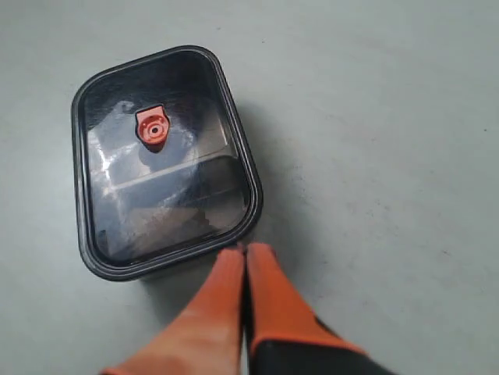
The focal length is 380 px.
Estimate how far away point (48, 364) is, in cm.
33.7
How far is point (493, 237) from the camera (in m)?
0.33
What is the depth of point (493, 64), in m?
0.41
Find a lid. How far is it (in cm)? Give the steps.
Position in the image: (168, 180)
Endpoints: (75, 189), (244, 132)
Size in the image = sqrt((244 - 75)^2 + (189 - 132)^2) = 178 px
Real size ≈ 15.0 cm
Depth = focal length * real size / size in the image = 380 * 15.0 / 178 = 32.0 cm
